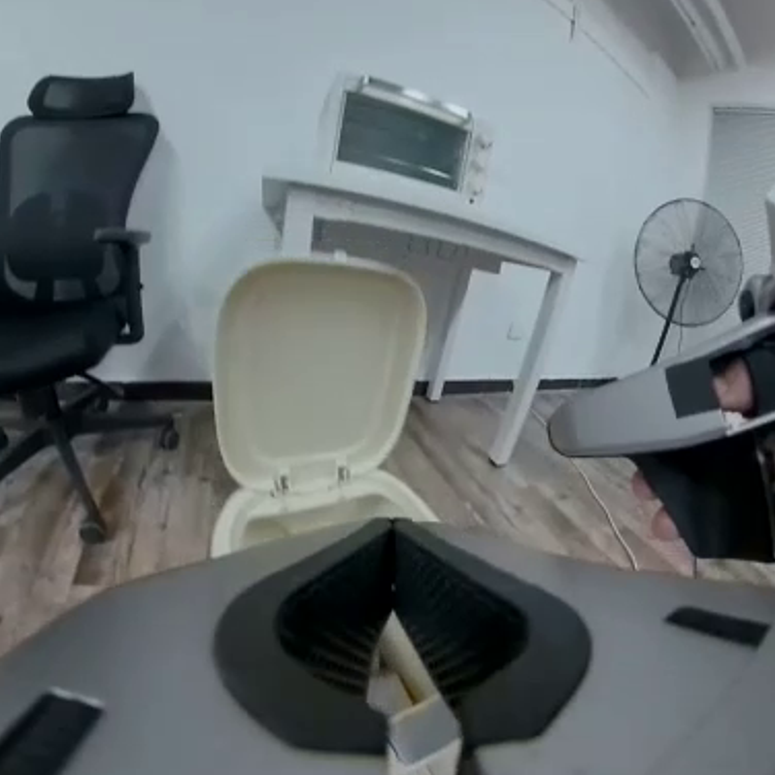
object width the lid located at x=318, y=349 - 18.2cm
